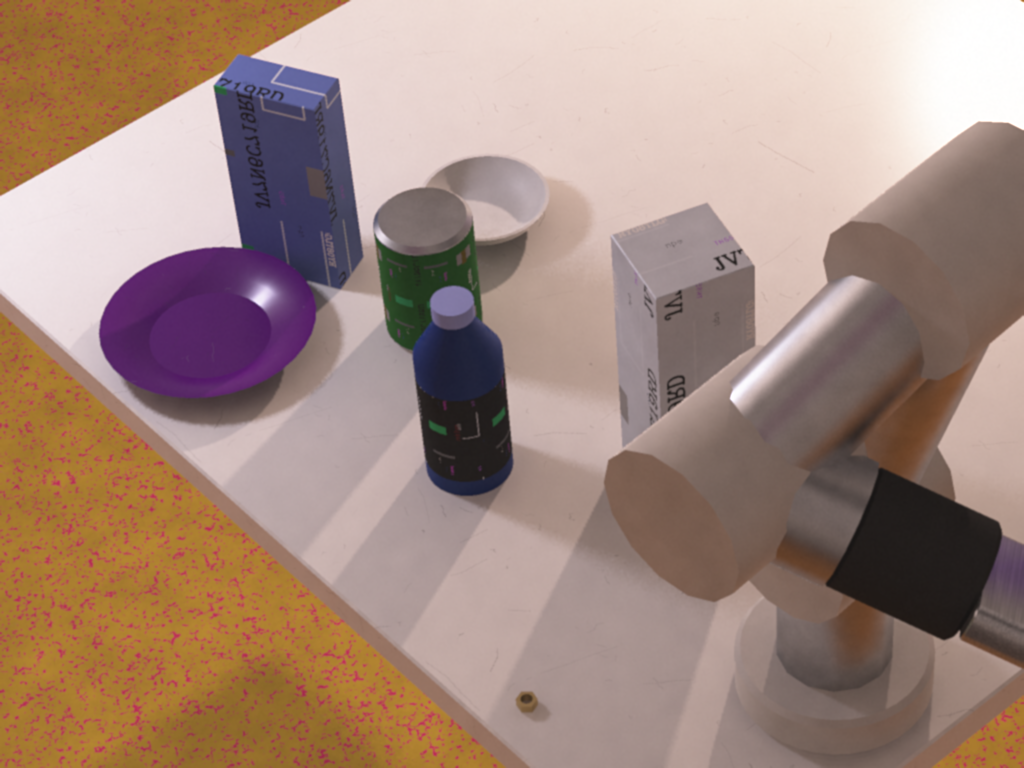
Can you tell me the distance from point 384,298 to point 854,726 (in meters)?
0.523

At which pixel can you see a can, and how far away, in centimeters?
[423,257], 211.0 centimeters

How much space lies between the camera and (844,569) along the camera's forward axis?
62.78 inches

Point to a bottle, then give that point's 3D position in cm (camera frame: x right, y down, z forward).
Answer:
[462, 398], at (-3.4, 1.0, 200.9)

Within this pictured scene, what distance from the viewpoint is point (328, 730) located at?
297.3cm

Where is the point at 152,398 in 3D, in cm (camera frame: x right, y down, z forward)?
(-27.1, 1.1, 217.1)

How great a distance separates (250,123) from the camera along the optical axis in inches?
84.83

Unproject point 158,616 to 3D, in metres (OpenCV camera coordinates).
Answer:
(-0.380, 0.250, 3.098)

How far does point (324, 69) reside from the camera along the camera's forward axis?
7.999 ft

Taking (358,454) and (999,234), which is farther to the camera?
(358,454)

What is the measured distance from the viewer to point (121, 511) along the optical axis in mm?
3211

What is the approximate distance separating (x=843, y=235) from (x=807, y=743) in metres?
0.454

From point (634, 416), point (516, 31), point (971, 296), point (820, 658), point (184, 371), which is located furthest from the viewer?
point (516, 31)

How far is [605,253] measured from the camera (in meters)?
2.253

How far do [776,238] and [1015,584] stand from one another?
2.241ft

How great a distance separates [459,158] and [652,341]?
1.378ft

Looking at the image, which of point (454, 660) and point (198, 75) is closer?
point (454, 660)

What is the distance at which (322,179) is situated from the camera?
2.163m

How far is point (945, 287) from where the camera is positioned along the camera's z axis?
1.520 m
